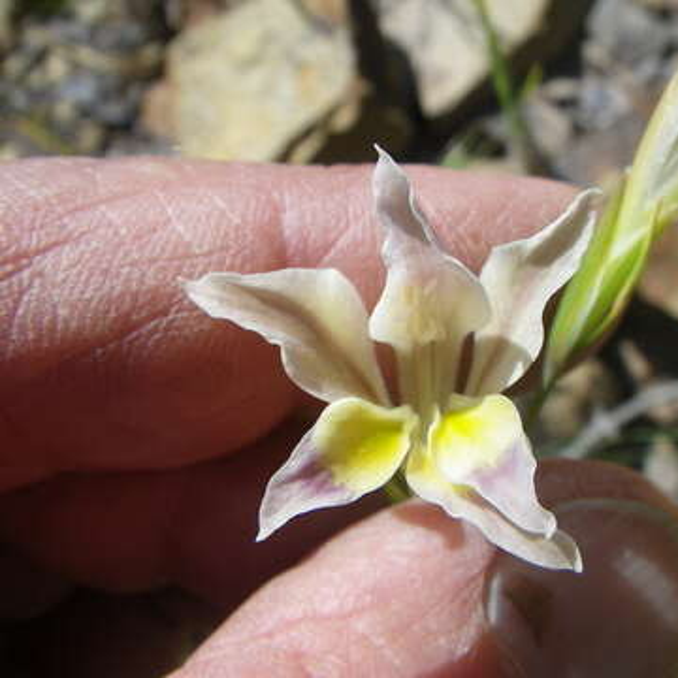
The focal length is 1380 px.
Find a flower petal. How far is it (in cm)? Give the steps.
Position in the image: (420, 290)
Endpoints: (383, 151), (441, 400)
Apparent size = sqrt((441 - 383)^2 + (400 - 151)^2) = 256 px
Actual size: about 2.3 cm
Depth = focal length * actual size / apparent size = 1380 * 2.3 / 256 = 12.4 cm
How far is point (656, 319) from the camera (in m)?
0.254
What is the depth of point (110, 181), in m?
0.155
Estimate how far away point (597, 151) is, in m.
0.259
